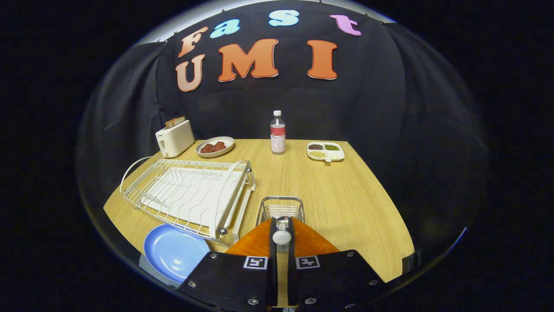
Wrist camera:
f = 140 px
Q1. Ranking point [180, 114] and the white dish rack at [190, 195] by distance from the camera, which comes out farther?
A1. point [180, 114]

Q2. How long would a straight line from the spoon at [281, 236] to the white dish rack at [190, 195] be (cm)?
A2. 35.8

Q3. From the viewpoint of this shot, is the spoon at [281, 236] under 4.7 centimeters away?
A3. No.

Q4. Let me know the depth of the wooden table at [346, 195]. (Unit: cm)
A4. 34.0

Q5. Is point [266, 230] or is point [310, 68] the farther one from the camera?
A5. point [310, 68]

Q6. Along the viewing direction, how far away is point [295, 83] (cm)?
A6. 57.7

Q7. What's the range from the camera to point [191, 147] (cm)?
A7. 64.1

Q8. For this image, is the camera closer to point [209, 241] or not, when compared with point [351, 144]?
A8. Yes.

